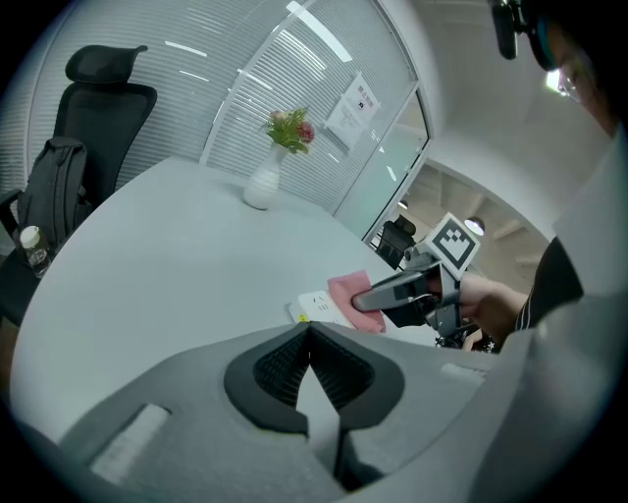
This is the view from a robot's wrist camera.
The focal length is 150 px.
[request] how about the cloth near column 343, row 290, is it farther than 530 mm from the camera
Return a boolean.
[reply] false
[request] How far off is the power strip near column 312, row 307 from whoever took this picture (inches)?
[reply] Maybe 7.5 in.
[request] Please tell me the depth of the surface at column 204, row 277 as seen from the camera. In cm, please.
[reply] The surface at column 204, row 277 sits about 16.8 cm away.
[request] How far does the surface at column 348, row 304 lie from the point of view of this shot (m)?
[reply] 0.212 m.
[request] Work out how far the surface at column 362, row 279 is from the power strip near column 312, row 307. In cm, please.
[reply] My estimate is 8.8 cm.
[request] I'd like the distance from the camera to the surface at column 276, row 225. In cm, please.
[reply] Somewhere near 42.5 cm.
